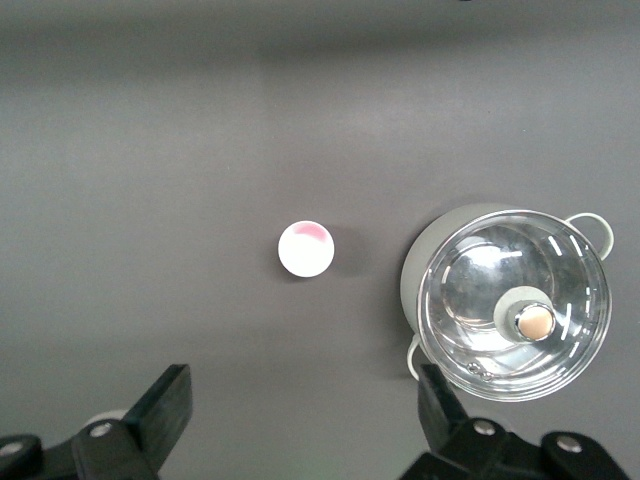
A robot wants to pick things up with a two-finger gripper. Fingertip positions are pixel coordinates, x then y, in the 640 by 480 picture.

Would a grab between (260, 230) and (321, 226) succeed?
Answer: No

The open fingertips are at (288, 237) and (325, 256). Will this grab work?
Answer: No

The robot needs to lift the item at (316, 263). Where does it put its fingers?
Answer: [[279, 232], [334, 261]]

